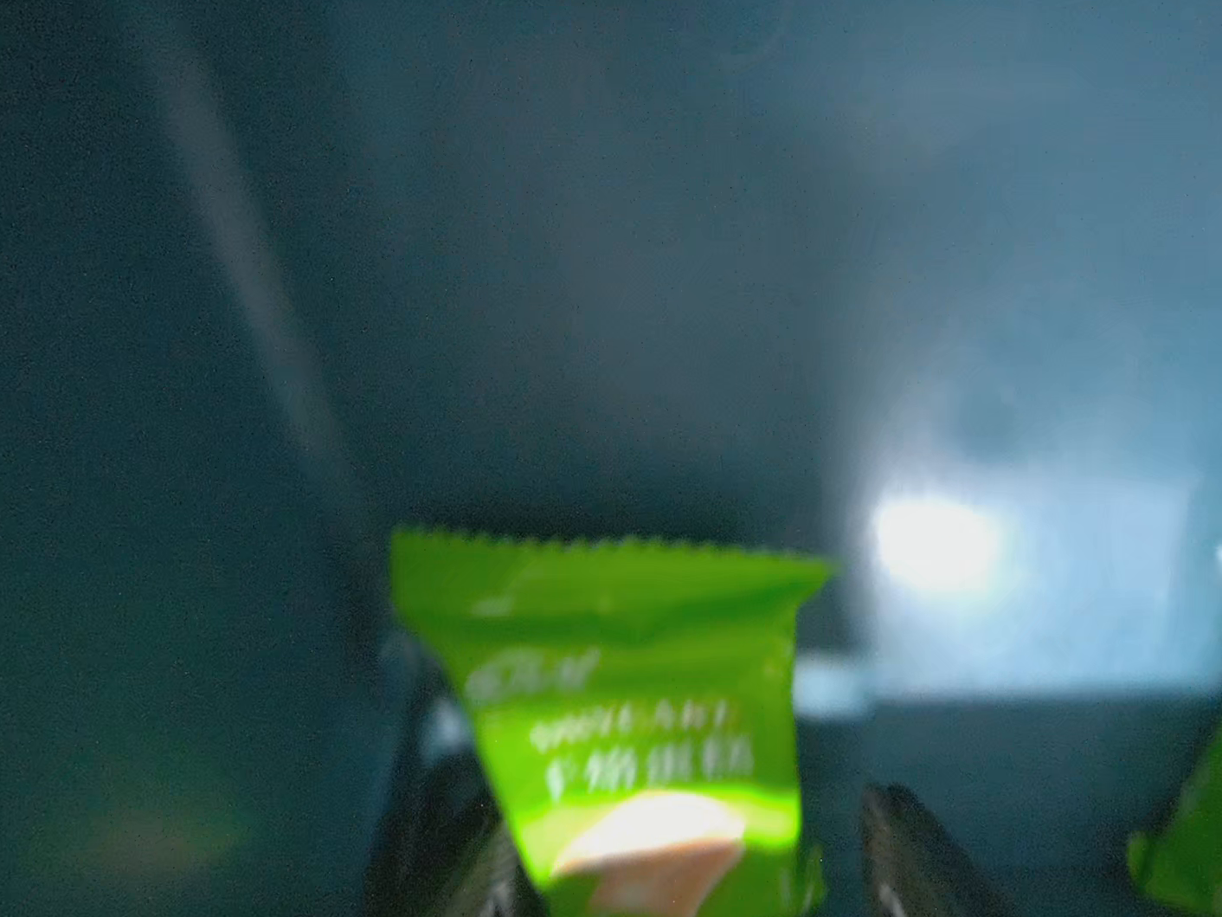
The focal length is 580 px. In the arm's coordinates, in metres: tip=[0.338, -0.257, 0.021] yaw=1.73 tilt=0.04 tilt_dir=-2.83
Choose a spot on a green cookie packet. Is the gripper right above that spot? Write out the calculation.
Green cookie packet: pixel (632, 732)
Where the gripper would land: (663, 785)
Error right in the image ~ -0.004 m
Error up in the image ~ 0.019 m
Image right, in the arm's axes = (cos(yaw), sin(yaw)) = (cos(1.73), sin(1.73)) = (-0.159, 0.987)
Image up, in the arm's axes = (-sin(yaw), cos(yaw)) = (-0.987, -0.159)
Move = error right * image right + error up * image up = -0.004 * (-0.159, 0.987) + 0.019 * (-0.987, -0.159) = (-0.018, -0.007) m
Target = tip + move = (0.338, -0.257) + (-0.018, -0.007) = (0.320, -0.264) m
Distance to move = sqrt((-0.018)**2 + (-0.007)**2) = 0.019 m
Lined up (within 0.02 m)? 0.019 < 0.02, so yes
